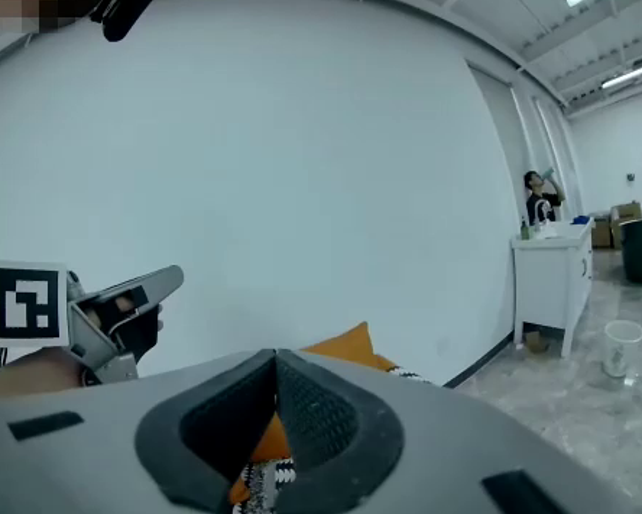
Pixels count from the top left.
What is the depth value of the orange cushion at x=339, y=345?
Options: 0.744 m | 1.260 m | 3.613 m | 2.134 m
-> 0.744 m
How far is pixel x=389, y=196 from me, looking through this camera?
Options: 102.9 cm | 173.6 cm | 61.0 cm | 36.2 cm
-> 102.9 cm
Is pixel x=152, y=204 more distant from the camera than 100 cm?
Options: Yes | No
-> No
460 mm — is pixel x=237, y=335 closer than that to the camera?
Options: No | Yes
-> No
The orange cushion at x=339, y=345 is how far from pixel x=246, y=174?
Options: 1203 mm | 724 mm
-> 724 mm
